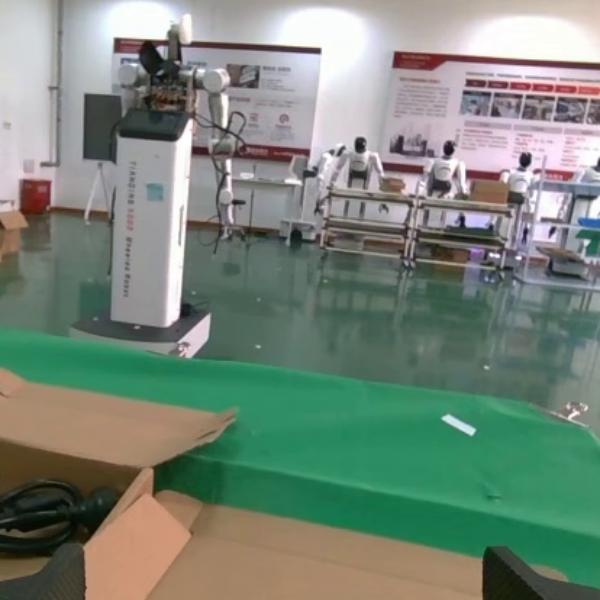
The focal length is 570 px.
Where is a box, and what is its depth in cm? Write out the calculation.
Location: (487, 190)
Edge pixels: (472, 190), (508, 193)
Size in the image = √((508 − 472)² + (193 − 190)²) = 36 px
Actual size ≈ 34.5 cm
Depth = focal length × actual size / size in the image = 570 × 34.5 / 36 = 546.2 cm
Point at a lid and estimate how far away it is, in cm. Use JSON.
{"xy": [100, 428], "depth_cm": 56.8}
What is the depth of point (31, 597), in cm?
12.0
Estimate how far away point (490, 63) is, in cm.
591.8
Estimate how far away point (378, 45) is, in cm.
609.4
